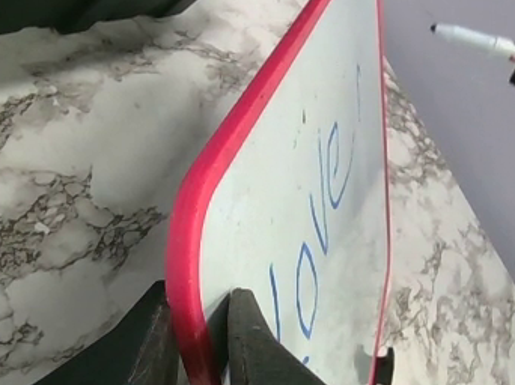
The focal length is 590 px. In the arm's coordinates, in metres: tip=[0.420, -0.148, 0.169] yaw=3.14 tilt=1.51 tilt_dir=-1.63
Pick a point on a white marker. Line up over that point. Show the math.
White marker: at (505, 47)
Going straight down, the gripper lands at: (197, 305)
Offset right in the image ≈ 0.139 m
Offset up in the image ≈ 0.165 m
Image right, in the arm's axes = (cos(yaw), sin(yaw)) = (cos(3.14), sin(3.14)) = (-1.000, 0.002)
Image up, in the arm's axes = (-sin(yaw), cos(yaw)) = (-0.002, -1.000)
Move = offset right · image right + offset up · image up = 0.139 · (-1.000, 0.002) + 0.165 · (-0.002, -1.000) = (-0.139, -0.165) m
New position = tip + move = (0.420, -0.148) + (-0.139, -0.165) = (0.281, -0.313) m
Distance to move = √((-0.139)² + (-0.165)²) = 0.216 m
Lined up to begin with (within 0.02 m)? 0.216 ≥ 0.02, so no
